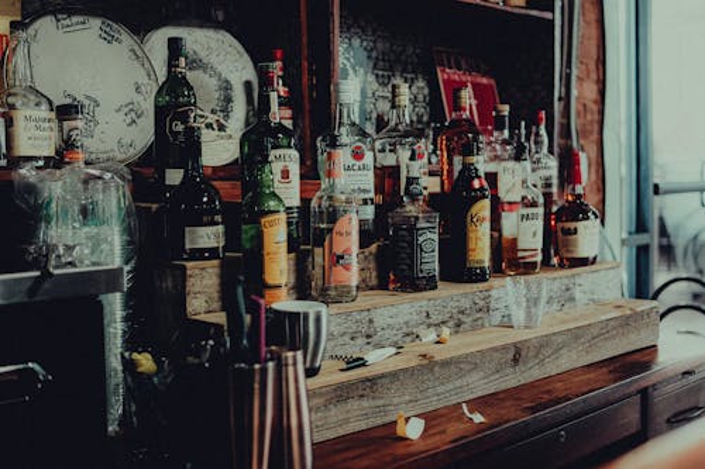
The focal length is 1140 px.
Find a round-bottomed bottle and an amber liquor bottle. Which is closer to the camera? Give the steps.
Round-bottomed bottle: pixel (334, 234), depth ≈ 195.7 cm
Amber liquor bottle: pixel (470, 219), depth ≈ 217.3 cm
Compare the depths: 195.7 < 217.3
Closer: round-bottomed bottle
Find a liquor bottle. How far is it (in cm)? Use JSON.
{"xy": [272, 152], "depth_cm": 200.0}
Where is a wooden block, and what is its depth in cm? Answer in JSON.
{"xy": [474, 365], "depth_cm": 198.1}
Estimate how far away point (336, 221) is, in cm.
195.3
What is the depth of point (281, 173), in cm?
200.1
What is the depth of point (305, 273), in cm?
200.4
